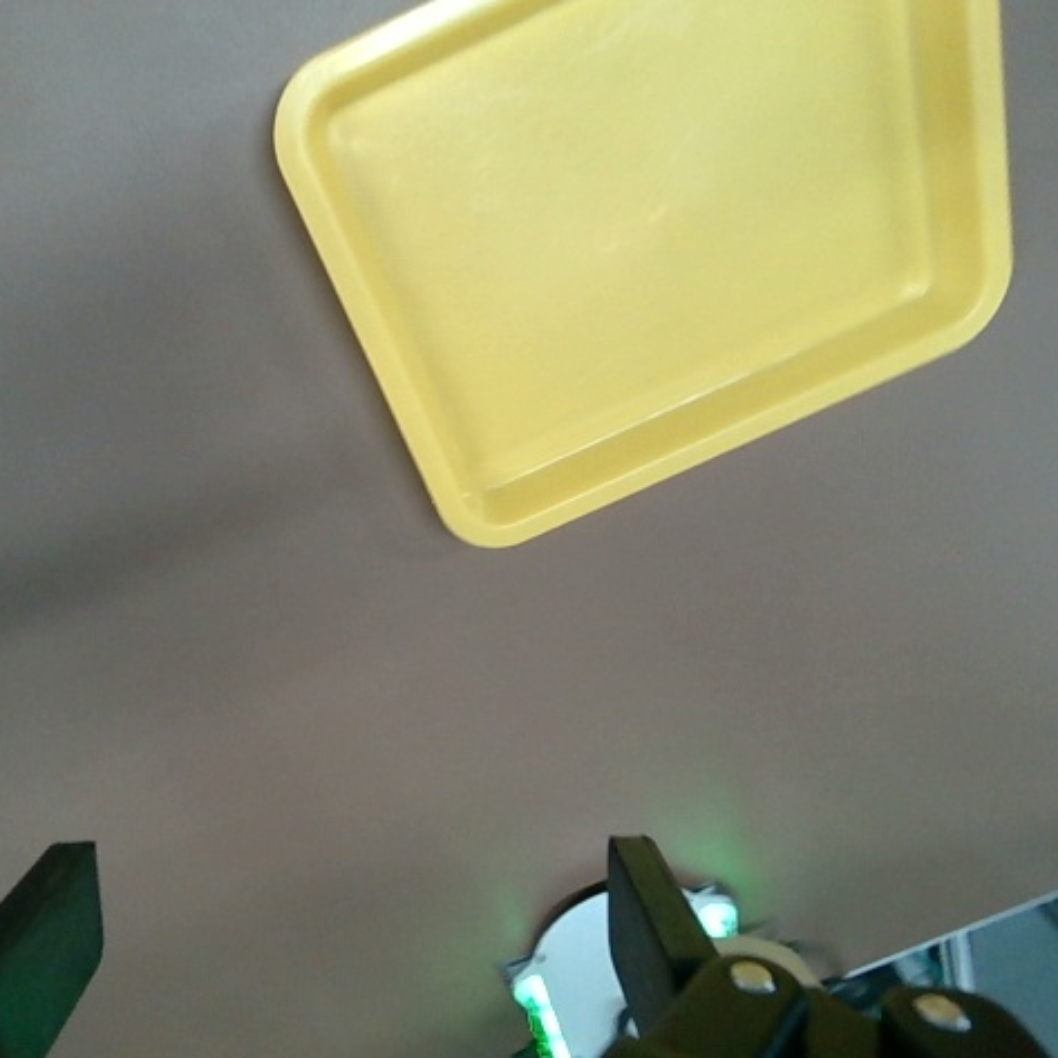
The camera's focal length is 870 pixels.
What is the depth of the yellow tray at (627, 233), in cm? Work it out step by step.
Actual span ≈ 33.6 cm
Edge pixels: (353, 326), (998, 41)
Span in the image = √((998 − 353)² + (326 − 41)²) = 705 px
Distance = focal length × actual span ÷ span in the image = 870 × 33.6 ÷ 705 = 41.5 cm
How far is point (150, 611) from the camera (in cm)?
50.7
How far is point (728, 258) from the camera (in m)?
0.461
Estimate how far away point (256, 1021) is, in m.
0.693
